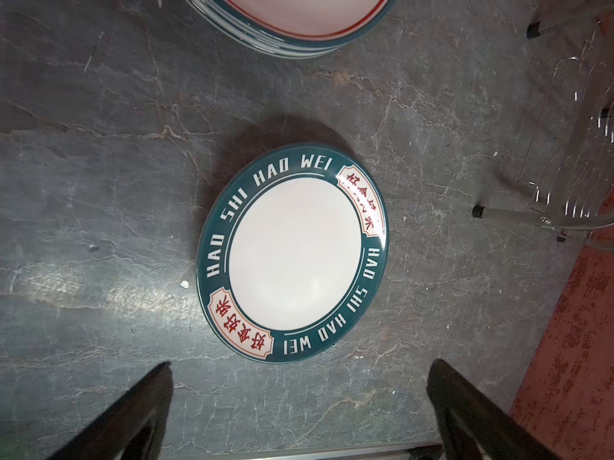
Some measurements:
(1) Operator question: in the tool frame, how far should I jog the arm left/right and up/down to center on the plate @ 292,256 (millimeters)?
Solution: Move the gripper 8 mm left and 42 mm down.
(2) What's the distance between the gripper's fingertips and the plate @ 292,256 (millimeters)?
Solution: I'd put it at 146 mm.
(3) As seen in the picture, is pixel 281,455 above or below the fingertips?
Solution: In the picture, pixel 281,455 is below the fingertips.
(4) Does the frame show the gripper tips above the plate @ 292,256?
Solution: No.
